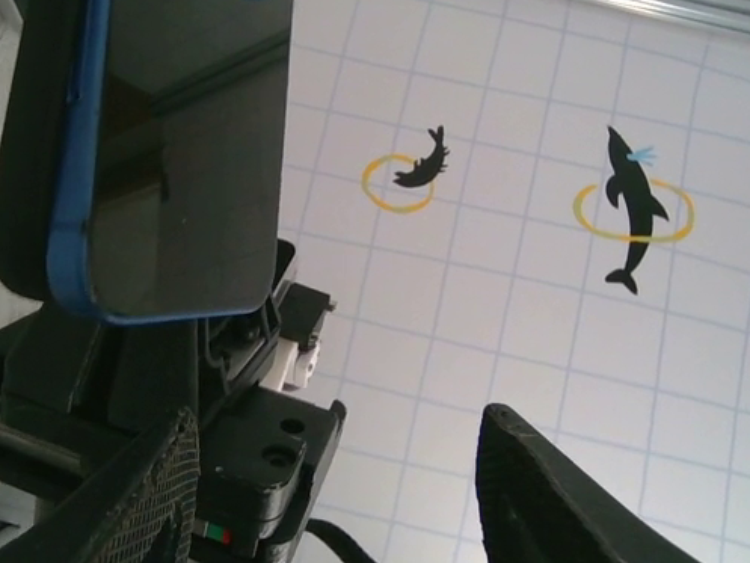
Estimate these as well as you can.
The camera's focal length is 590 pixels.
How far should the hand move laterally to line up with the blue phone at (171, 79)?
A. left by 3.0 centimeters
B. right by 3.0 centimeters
A.
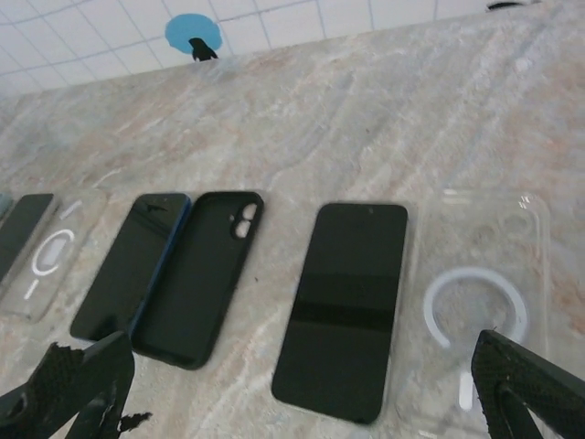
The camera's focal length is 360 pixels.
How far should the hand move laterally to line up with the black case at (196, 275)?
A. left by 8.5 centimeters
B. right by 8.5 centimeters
A.
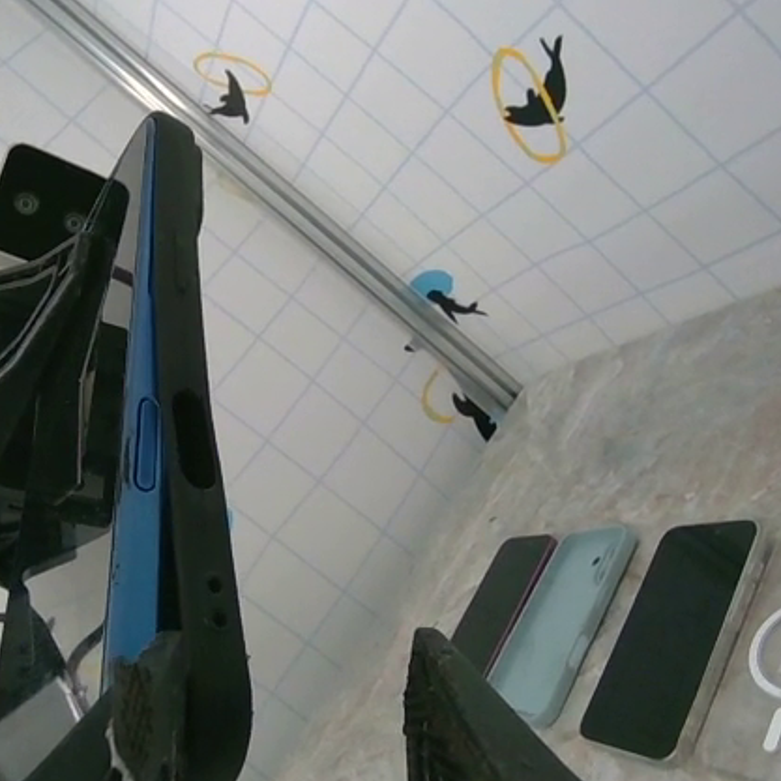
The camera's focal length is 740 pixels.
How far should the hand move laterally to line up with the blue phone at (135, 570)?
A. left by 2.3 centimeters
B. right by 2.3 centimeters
A.
